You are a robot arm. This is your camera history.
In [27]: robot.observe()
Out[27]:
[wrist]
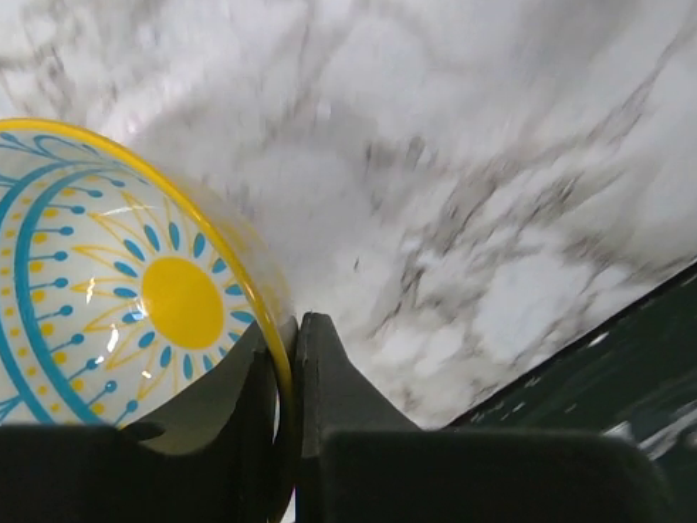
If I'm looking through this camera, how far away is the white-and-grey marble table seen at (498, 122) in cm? Close to 23.1 centimeters.
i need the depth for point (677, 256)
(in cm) I'd estimate 25.4 centimeters.
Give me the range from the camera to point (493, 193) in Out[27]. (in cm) Somewhere near 23.9 centimeters.
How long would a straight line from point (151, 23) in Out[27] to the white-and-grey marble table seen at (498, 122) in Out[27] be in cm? ~14.4 centimeters
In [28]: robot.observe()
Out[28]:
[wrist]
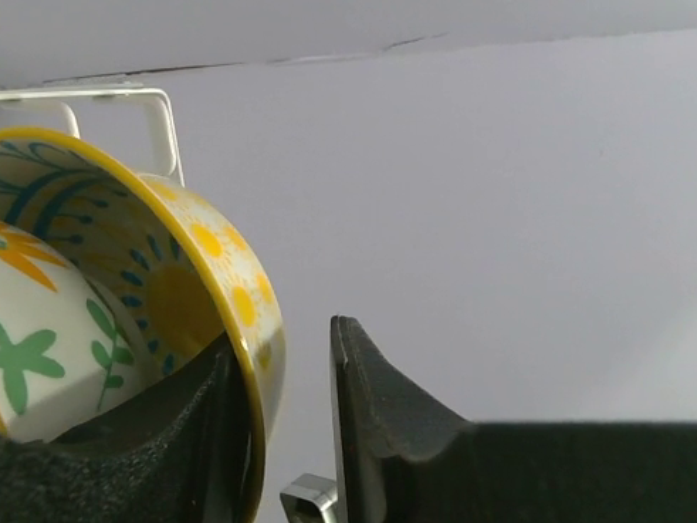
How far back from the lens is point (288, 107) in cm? Somewhere near 58.0 centimeters.
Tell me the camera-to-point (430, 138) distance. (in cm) That's 60.0 centimeters.
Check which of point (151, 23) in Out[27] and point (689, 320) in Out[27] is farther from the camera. Point (689, 320) in Out[27] is more distant.
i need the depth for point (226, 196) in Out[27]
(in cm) 23.1 centimeters from the camera.
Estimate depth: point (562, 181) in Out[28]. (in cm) 62.0 centimeters from the camera.
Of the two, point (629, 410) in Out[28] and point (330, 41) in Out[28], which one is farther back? Point (629, 410) in Out[28] lies farther out.
